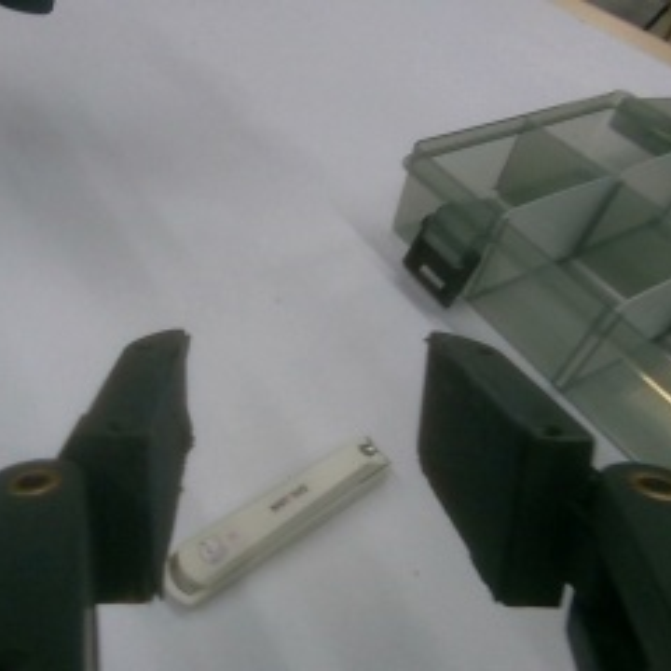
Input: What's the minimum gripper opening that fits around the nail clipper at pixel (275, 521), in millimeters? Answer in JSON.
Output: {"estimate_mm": 15}
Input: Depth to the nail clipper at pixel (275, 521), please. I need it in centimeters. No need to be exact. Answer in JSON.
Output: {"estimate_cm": 16}
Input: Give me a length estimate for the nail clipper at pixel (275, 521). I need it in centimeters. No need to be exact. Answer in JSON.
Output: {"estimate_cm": 7}
